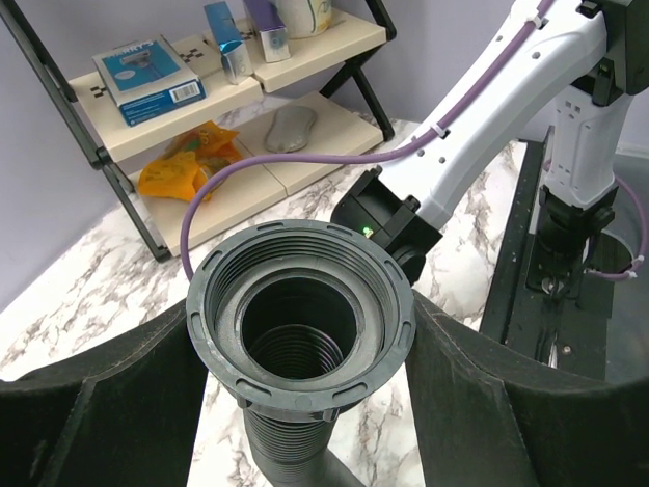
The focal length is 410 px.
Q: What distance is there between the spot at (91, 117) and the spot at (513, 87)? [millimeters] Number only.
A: 557
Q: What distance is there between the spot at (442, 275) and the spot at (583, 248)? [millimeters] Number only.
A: 215
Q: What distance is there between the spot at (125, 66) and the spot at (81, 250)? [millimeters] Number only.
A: 335
